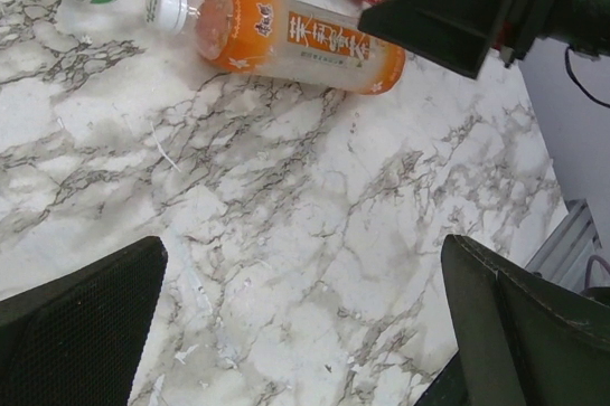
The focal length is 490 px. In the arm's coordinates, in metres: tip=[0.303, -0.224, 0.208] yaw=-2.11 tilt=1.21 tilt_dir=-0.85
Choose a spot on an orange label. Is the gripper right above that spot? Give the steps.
Orange label: pixel (316, 34)
Where the gripper would land: (102, 270)
Offset right in the picture ≈ 0.115 m
Offset up in the picture ≈ 0.174 m
Picture right, in the arm's axes = (cos(yaw), sin(yaw)) = (cos(-2.11), sin(-2.11)) = (-0.513, -0.858)
Picture up, in the arm's axes = (-sin(yaw), cos(yaw)) = (0.858, -0.513)
Move = offset right × picture right + offset up × picture up = 0.115 × (-0.513, -0.858) + 0.174 × (0.858, -0.513) = (0.090, -0.188) m
Goal = tip + move = (0.303, -0.224) + (0.090, -0.188) = (0.393, -0.412) m
Length of the move = √(0.090² + (-0.188)²) = 0.208 m
Lined up (within 0.02 m)? 0.208 ≥ 0.02, so no
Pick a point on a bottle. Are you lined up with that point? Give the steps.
Bottle: pixel (263, 34)
Where the gripper would land: (102, 270)
Offset right in the picture ≈ 0.071 m
Offset up in the picture ≈ 0.159 m
Picture right, in the arm's axes = (cos(yaw), sin(yaw)) = (cos(-2.11), sin(-2.11)) = (-0.513, -0.858)
Picture up, in the arm's axes = (-sin(yaw), cos(yaw)) = (0.858, -0.513)
Move = offset right × picture right + offset up × picture up = 0.071 × (-0.513, -0.858) + 0.159 × (0.858, -0.513) = (0.100, -0.142) m
Goal = tip + move = (0.303, -0.224) + (0.100, -0.142) = (0.403, -0.366) m
Length of the move = √(0.100² + (-0.142)²) = 0.174 m
Lined up (within 0.02 m)? 0.174 ≥ 0.02, so no
